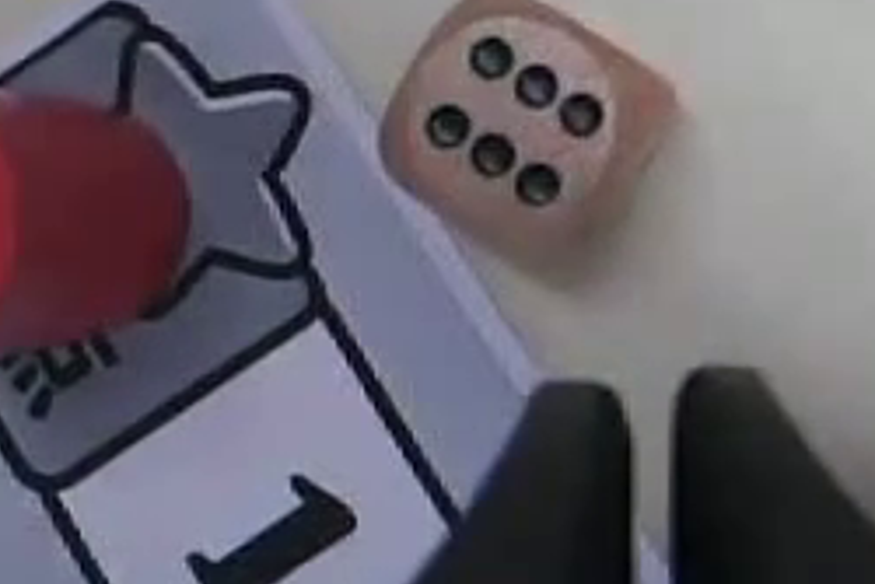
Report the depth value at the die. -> 206 mm
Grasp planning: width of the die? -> 30 mm
